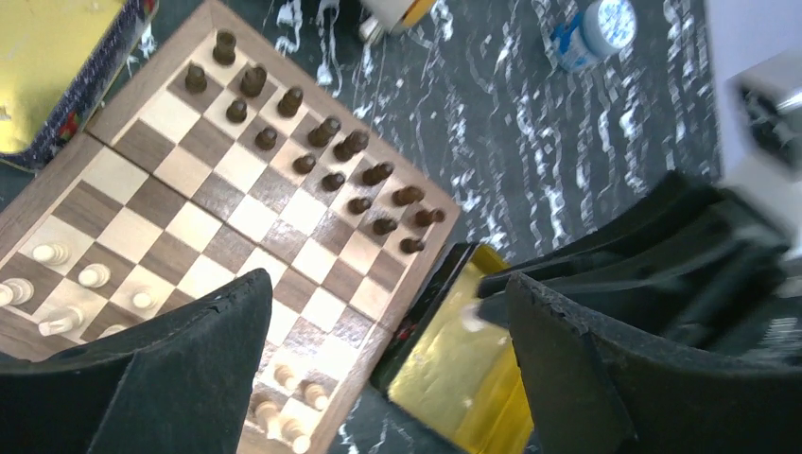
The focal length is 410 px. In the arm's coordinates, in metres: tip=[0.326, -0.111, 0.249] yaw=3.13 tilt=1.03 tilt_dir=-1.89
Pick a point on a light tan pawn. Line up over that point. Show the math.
Light tan pawn: pixel (62, 321)
Where the gripper would land: (275, 270)
Gap right in the picture ≈ -0.131 m
Gap up in the picture ≈ -0.030 m
Picture right, in the arm's axes = (cos(yaw), sin(yaw)) = (cos(3.13), sin(3.13)) = (-1.000, 0.012)
Picture up, in the arm's axes = (-sin(yaw), cos(yaw)) = (-0.012, -1.000)
Move = gap right × picture right + gap up × picture up = -0.131 × (-1.000, 0.012) + (-0.030) × (-0.012, -1.000) = (0.131, 0.028) m
Goal = tip + move = (0.326, -0.111) + (0.131, 0.028) = (0.457, -0.083) m
Distance to move = √(0.131² + 0.028²) = 0.134 m
Already lined up (within 0.02 m)? 0.134 ≥ 0.02, so no
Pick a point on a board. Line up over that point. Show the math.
Board: pixel (165, 180)
Where the gripper would land: (275, 270)
Gap right in the picture ≈ -0.082 m
Gap up in the picture ≈ 0.066 m
Picture right, in the arm's axes = (cos(yaw), sin(yaw)) = (cos(3.13), sin(3.13)) = (-1.000, 0.012)
Picture up, in the arm's axes = (-sin(yaw), cos(yaw)) = (-0.012, -1.000)
Move = gap right × picture right + gap up × picture up = -0.082 × (-1.000, 0.012) + 0.066 × (-0.012, -1.000) = (0.081, -0.067) m
Goal = tip + move = (0.326, -0.111) + (0.081, -0.067) = (0.407, -0.178) m
Distance to move = √(0.081² + (-0.067)²) = 0.105 m
Already lined up (within 0.02 m)? 0.105 ≥ 0.02, so no
